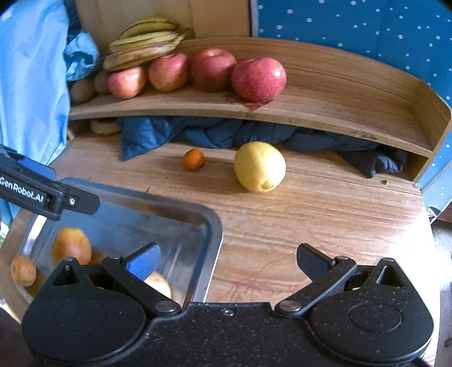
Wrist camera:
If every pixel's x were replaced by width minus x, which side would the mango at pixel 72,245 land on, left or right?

Right

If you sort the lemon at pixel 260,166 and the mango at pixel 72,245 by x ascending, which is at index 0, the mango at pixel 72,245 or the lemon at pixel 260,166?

The mango

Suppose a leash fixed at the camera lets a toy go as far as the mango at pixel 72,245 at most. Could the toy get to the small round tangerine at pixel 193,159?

No

